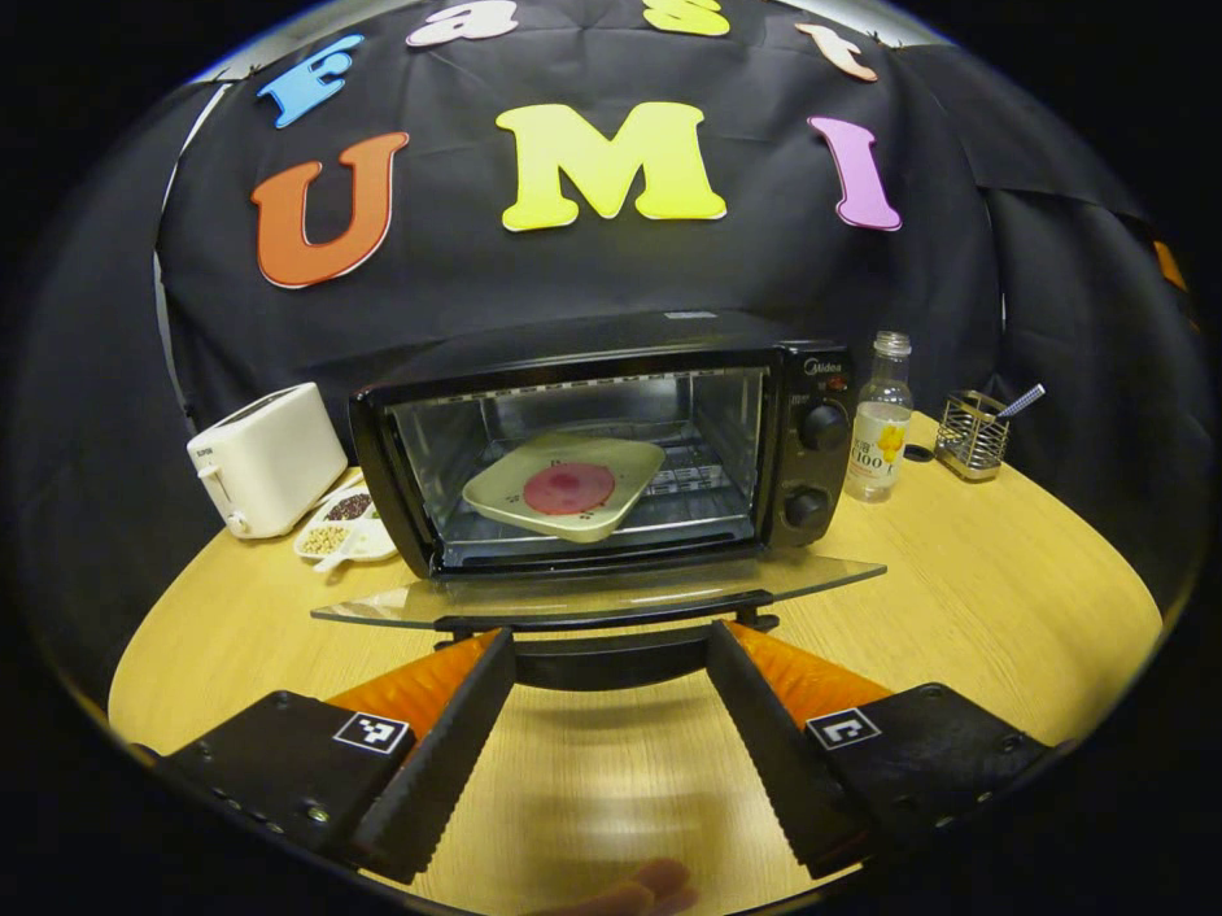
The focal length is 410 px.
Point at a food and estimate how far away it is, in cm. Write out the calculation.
Pixel: (570, 489)
Opposite edges: (523, 494), (616, 482)
Apparent span = sqrt((616 - 523)^2 + (494 - 482)^2) = 94 px
Physical span ≈ 7.6 cm
Distance = focal length * physical span / apparent span = 410 * 7.6 / 94 = 33.1 cm
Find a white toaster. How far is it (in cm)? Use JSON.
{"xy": [270, 459], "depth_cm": 35.6}
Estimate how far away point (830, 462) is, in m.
0.258
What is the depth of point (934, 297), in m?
0.562
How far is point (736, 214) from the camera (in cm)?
49.9
